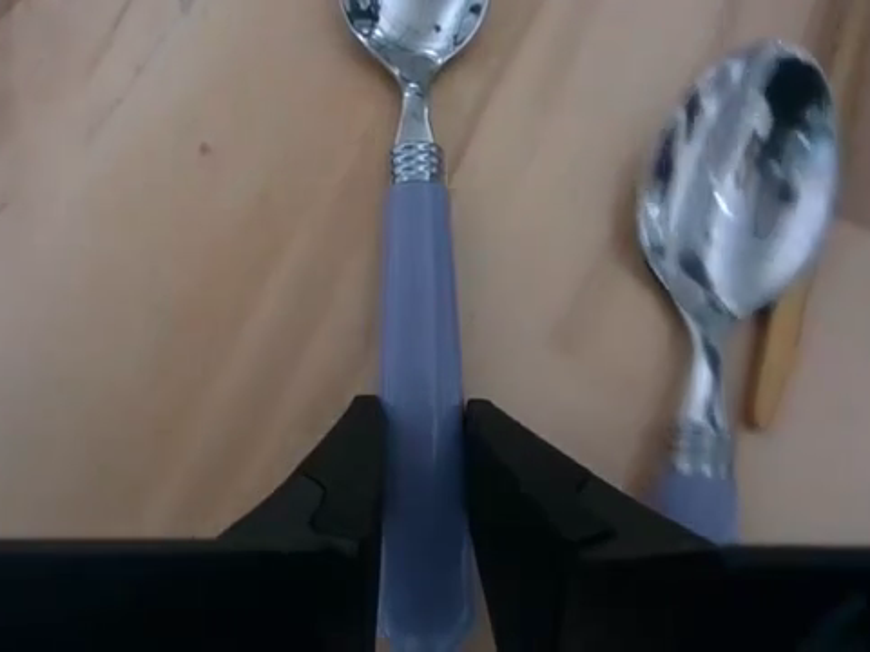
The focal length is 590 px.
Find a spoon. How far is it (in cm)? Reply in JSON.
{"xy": [734, 210], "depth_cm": 10.2}
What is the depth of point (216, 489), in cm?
10.1
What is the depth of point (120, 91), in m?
0.116
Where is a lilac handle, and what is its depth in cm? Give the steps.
Location: (695, 498)
Endpoints: (653, 496), (737, 511)
Apparent size = sqrt((737 - 653)^2 + (511 - 496)^2) = 85 px
Actual size ≈ 1.4 cm
Depth = focal length * actual size / apparent size = 590 * 1.4 / 85 = 9.7 cm
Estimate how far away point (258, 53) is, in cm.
11.8
